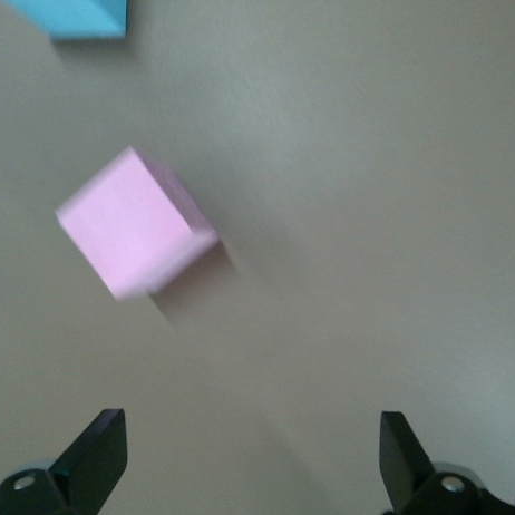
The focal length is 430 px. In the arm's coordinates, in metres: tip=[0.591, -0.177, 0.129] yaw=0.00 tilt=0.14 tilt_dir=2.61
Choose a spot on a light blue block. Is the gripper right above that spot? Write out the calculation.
Light blue block: at (65, 19)
Spot straight below the gripper: (289, 358)
Offset right in the picture ≈ -0.146 m
Offset up in the picture ≈ 0.234 m
Picture right, in the arm's axes = (cos(yaw), sin(yaw)) = (cos(0.00), sin(0.00)) = (1.000, 0.000)
Picture up, in the arm's axes = (-sin(yaw), cos(yaw)) = (0.000, 1.000)
Move = offset right × picture right + offset up × picture up = -0.146 × (1.000, 0.000) + 0.234 × (0.000, 1.000) = (-0.146, 0.234) m
Goal = tip + move = (0.591, -0.177) + (-0.146, 0.234) = (0.445, 0.057) m
Distance to move = √((-0.146)² + 0.234²) = 0.276 m
Lined up (within 0.02 m)? 0.276 ≥ 0.02, so no
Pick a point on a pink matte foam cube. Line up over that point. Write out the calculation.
Pink matte foam cube: at (134, 222)
Spot straight below the gripper: (289, 358)
Offset right in the picture ≈ -0.083 m
Offset up in the picture ≈ 0.091 m
Picture right, in the arm's axes = (cos(yaw), sin(yaw)) = (cos(0.00), sin(0.00)) = (1.000, 0.000)
Picture up, in the arm's axes = (-sin(yaw), cos(yaw)) = (0.000, 1.000)
Move = offset right × picture right + offset up × picture up = -0.083 × (1.000, 0.000) + 0.091 × (0.000, 1.000) = (-0.083, 0.091) m
Goal = tip + move = (0.591, -0.177) + (-0.083, 0.091) = (0.508, -0.086) m
Distance to move = √((-0.083)² + 0.091²) = 0.123 m
Lined up before moving (within 0.02 m)? 0.123 ≥ 0.02, so no
